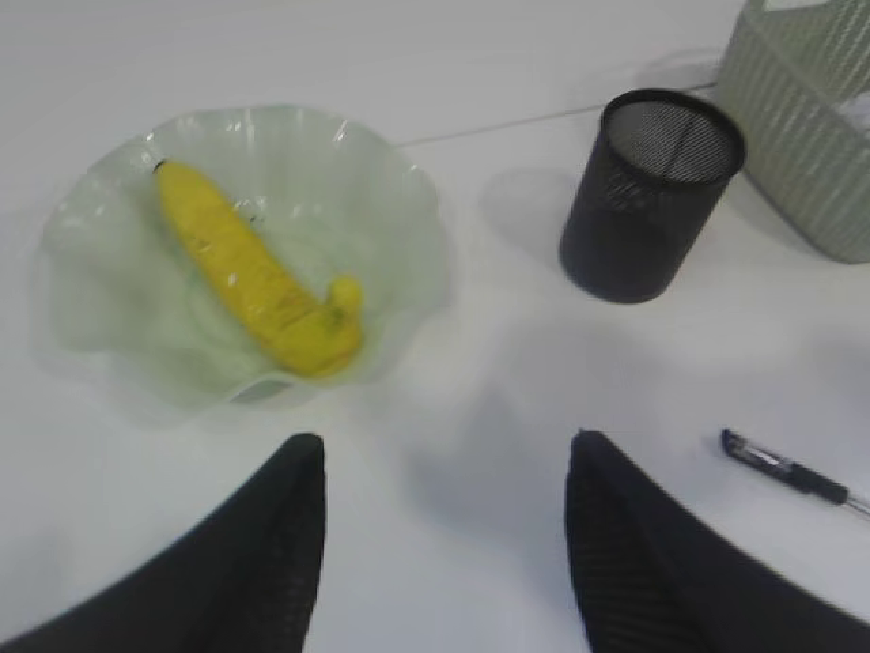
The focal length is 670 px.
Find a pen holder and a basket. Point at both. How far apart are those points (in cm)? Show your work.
Pen holder: at (650, 192), depth ~ 37.1 cm
Basket: at (802, 123), depth ~ 44.3 cm
Gap in the image plane ~ 13.5 cm
Depth gap = 44.3 - 37.1 = 7.2 cm
Distance = sqrt(gap in the image plane**2 + depth gap**2) = sqrt(13.5**2 + 7.2**2) = 15.3 cm
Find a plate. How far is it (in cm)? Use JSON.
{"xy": [407, 203], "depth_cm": 41.7}
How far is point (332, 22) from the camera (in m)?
0.60
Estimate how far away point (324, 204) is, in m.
0.46
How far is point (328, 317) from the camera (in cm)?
32.0
